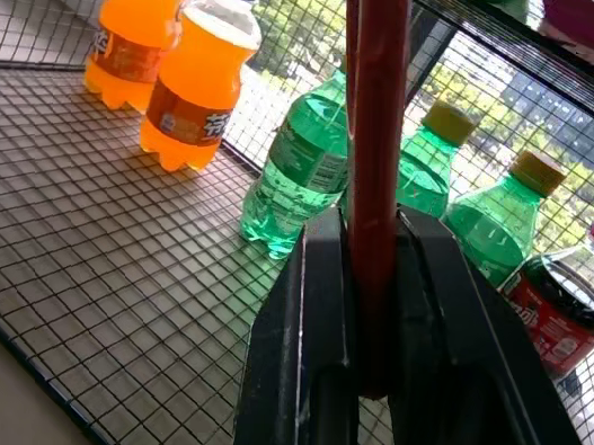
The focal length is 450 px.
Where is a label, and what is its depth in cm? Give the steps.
Pixel: (189, 123)
Endpoints: (150, 102), (223, 132)
Span in the image = √((223 − 150)² + (132 − 102)²) = 79 px
Real span ≈ 5.8 cm
Depth = focal length × real span ÷ span in the image = 450 × 5.8 ÷ 79 = 33.0 cm
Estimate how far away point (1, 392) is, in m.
0.171
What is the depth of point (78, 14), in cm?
49.1
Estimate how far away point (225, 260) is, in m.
0.300
